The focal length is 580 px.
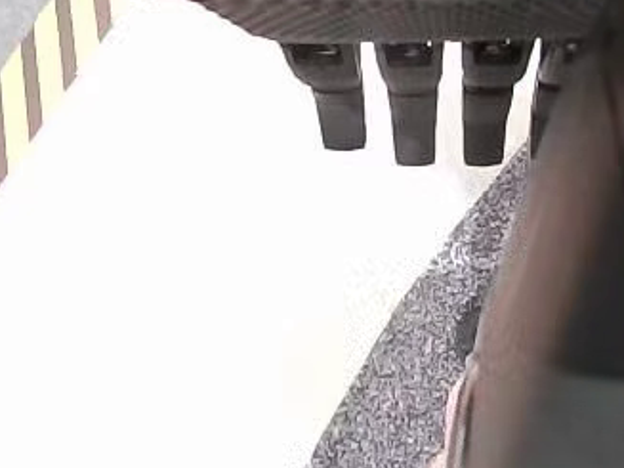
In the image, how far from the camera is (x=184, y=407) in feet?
1.886

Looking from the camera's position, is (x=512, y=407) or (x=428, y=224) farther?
(x=428, y=224)

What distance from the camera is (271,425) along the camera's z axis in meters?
0.547

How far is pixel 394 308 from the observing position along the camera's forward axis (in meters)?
0.516

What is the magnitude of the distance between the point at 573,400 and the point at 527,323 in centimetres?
1.2

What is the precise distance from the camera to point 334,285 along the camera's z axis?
53.8 centimetres

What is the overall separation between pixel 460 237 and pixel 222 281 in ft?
0.740

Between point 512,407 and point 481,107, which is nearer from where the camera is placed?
point 512,407

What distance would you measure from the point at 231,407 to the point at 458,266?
24.0 cm

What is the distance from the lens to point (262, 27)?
0.094m

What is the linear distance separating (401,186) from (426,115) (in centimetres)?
34.9

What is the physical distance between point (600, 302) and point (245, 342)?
1.688 ft

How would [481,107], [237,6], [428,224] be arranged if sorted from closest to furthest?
1. [237,6]
2. [481,107]
3. [428,224]

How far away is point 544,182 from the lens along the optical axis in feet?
0.220

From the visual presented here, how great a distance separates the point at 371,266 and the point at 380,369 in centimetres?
9.0

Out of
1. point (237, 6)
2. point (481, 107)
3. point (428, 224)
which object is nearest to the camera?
point (237, 6)

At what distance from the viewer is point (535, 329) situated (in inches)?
2.85

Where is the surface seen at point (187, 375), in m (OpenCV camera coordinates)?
(-0.108, 0.127, 0.576)

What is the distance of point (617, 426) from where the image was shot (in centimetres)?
7.4

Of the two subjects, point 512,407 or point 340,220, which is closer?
point 512,407

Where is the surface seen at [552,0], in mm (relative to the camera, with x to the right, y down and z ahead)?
(28, -28, 64)

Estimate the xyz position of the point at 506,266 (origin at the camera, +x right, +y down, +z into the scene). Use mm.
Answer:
(28, 5, 80)

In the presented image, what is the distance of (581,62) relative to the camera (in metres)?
0.062
